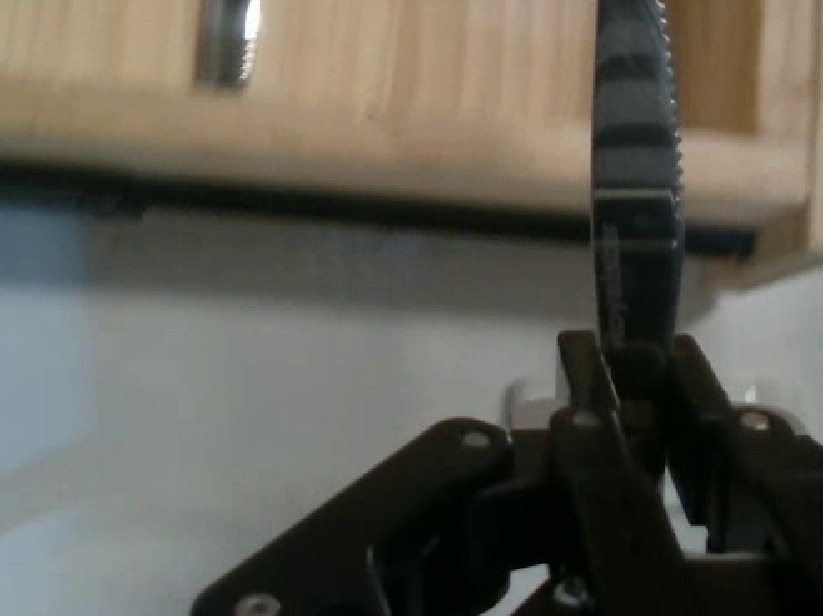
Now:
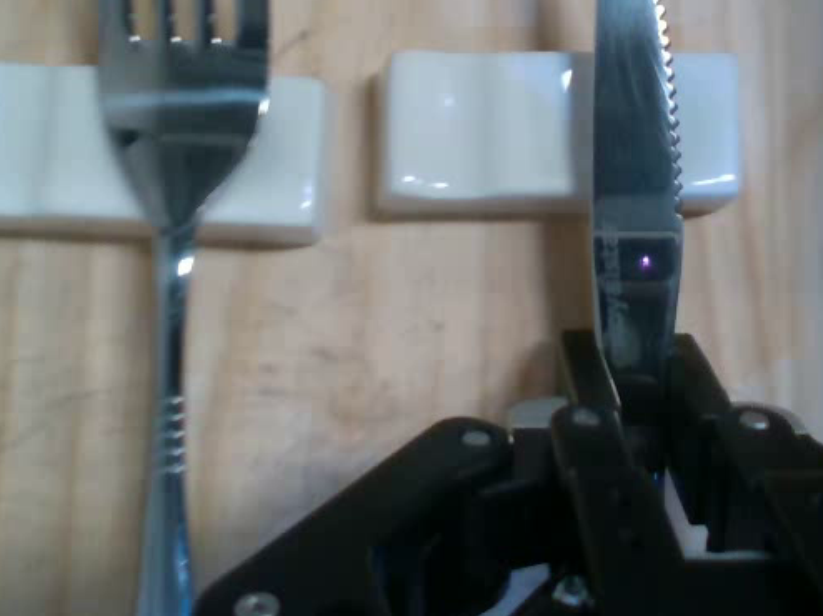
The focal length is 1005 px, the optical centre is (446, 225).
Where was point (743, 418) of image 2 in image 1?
on the gripper
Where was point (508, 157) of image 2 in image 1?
out of view
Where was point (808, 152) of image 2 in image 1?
out of view
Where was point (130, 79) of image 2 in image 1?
out of view
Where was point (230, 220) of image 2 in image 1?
out of view
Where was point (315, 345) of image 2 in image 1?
out of view
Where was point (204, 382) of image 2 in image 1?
out of view
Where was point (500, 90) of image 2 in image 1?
out of view
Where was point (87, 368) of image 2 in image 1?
out of view
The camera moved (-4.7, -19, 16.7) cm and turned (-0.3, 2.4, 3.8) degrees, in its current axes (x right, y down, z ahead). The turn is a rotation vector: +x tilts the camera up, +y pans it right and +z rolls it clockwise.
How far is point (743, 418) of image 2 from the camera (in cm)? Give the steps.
Match in image 1: it moves with the camera, so can't triangulate
Depth ≈ 14.2 cm
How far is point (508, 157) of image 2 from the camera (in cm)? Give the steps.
Match in image 1: out of view, so can't triangulate
Depth ≈ 20.4 cm
